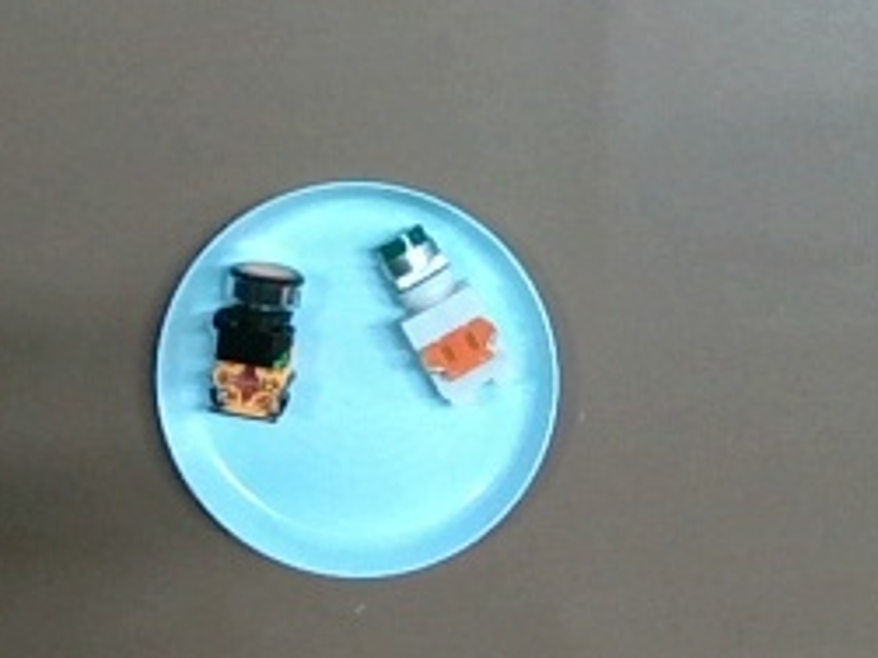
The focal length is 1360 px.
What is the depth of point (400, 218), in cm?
62.6
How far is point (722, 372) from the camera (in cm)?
63.3
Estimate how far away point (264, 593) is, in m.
0.647
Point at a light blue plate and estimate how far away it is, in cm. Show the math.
Location: (376, 477)
Endpoints: (159, 379), (557, 379)
Size in pixels = 557 − 159 = 398 px
Actual size ≈ 18.6 cm
Depth = focal length × actual size ÷ size in pixels = 1360 × 18.6 ÷ 398 = 63.6 cm
